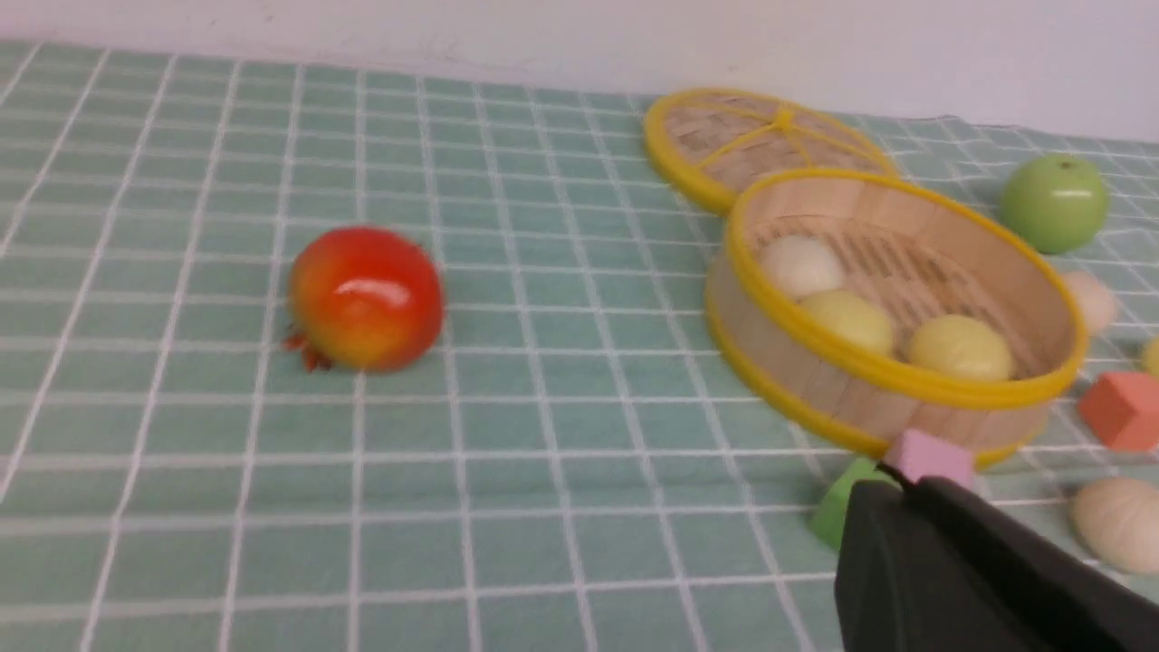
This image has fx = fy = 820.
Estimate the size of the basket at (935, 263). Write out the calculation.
Physical size ≈ 19.9 cm
Opposite edges: (725, 237), (1051, 400)
Size in the image = √((1051 − 725)² + (400 − 237)²) = 364 px
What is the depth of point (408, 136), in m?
0.638
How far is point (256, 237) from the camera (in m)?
0.511
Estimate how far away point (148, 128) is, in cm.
57.8
